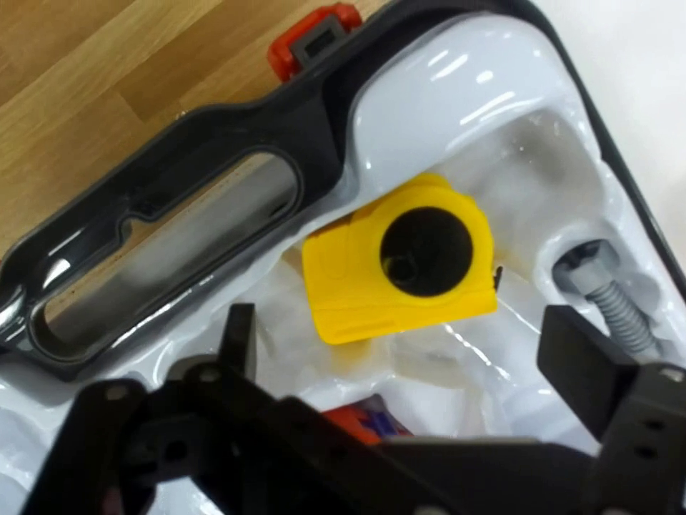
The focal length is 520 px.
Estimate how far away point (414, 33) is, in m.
0.15
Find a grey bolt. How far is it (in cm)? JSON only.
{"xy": [583, 270], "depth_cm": 16.8}
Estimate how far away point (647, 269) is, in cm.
16.8
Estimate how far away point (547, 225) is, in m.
0.17
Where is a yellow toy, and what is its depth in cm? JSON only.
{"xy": [399, 260], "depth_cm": 16.5}
